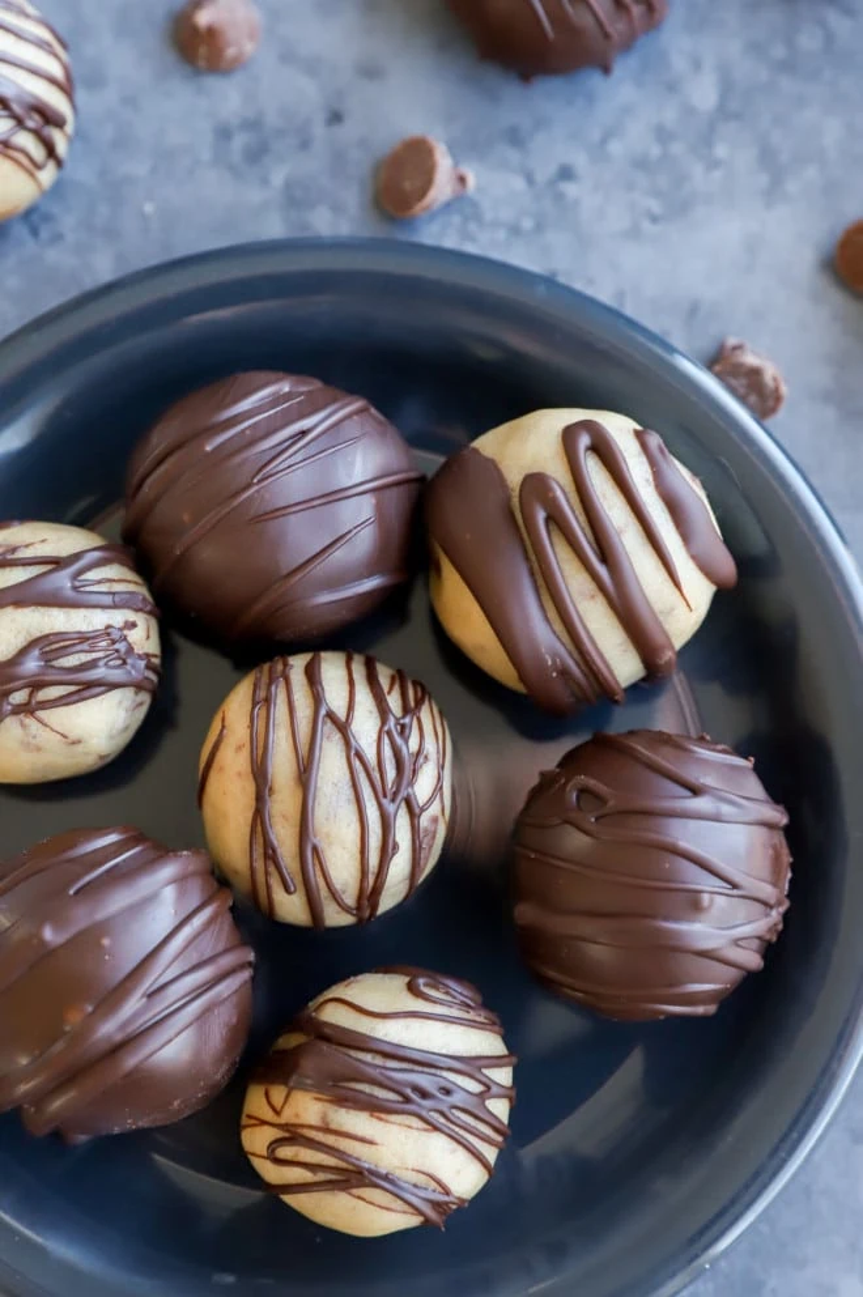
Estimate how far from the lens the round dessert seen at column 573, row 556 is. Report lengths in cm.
Looks like 20.6 centimetres.
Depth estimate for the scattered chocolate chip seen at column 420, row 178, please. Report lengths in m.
I'd say 0.248 metres.
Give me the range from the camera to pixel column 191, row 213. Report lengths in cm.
The camera is 25.2 centimetres from pixel column 191, row 213.
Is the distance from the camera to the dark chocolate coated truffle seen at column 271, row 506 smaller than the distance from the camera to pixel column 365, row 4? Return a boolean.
true
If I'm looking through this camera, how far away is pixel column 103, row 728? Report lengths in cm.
Estimated at 21.3 centimetres.
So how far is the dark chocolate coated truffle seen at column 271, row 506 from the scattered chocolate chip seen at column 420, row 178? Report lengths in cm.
Estimated: 6.6 centimetres.
